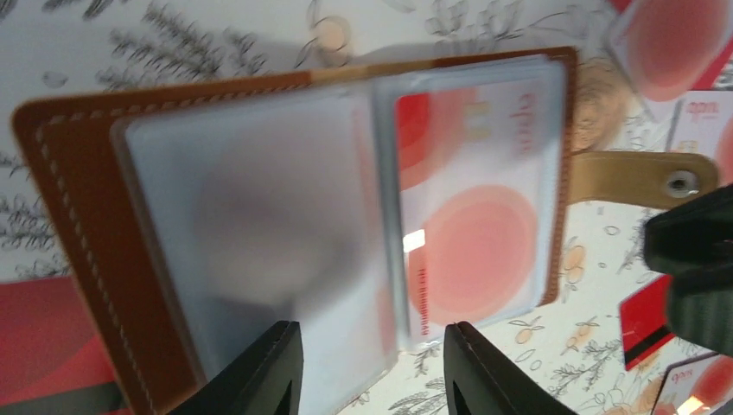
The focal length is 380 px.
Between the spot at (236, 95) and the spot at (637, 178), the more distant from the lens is the spot at (637, 178).
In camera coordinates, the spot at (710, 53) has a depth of 15.9 cm.
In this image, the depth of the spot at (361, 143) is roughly 10.1 cm.
